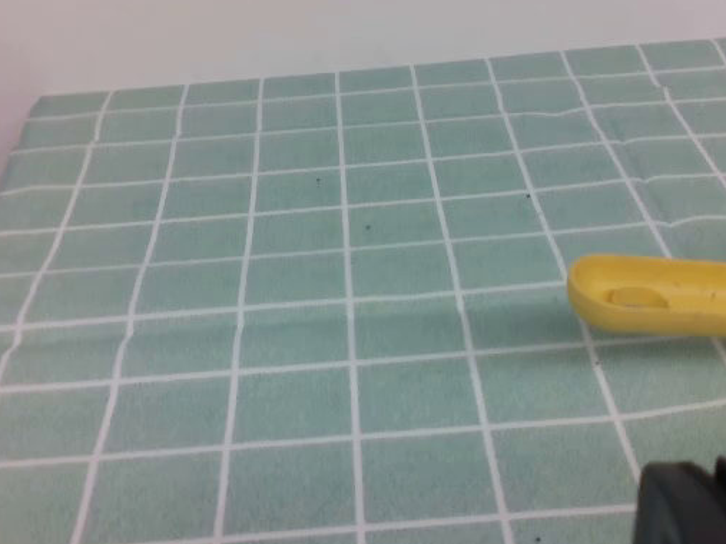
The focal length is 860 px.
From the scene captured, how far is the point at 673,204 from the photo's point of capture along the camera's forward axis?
421 millimetres

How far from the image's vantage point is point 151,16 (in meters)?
0.530

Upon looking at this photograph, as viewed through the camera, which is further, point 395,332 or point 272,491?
point 395,332

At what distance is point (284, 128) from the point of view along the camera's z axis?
1.666 ft

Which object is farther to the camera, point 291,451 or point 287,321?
point 287,321

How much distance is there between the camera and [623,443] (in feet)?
0.995

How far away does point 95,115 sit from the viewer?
0.536 m

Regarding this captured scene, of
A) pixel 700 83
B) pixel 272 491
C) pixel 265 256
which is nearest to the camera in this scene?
pixel 272 491

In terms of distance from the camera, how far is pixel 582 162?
45.7 cm

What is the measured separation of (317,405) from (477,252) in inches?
4.67

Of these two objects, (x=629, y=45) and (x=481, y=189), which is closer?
(x=481, y=189)

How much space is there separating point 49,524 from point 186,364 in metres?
0.083

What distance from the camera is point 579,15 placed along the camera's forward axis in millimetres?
549

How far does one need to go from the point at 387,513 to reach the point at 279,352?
0.300 feet

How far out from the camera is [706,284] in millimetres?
299

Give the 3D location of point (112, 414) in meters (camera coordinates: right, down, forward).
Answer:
(-0.095, 0.054, 0.327)

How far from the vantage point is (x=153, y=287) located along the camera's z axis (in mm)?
391

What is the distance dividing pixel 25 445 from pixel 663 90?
399mm

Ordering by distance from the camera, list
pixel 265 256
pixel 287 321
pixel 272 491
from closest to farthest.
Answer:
pixel 272 491, pixel 287 321, pixel 265 256

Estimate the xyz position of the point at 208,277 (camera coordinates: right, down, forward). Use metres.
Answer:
(-0.071, 0.002, 0.394)

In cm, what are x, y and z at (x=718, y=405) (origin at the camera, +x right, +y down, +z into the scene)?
(13.2, 5.0, 31.8)

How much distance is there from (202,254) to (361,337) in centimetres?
10.1

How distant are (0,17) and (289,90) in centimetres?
17.5
